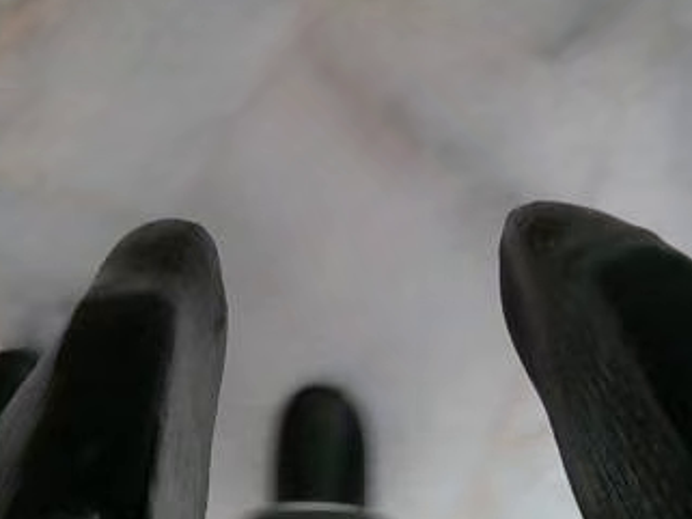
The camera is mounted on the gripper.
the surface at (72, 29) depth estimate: 68 centimetres
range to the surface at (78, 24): 68 centimetres
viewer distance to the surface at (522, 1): 66 centimetres
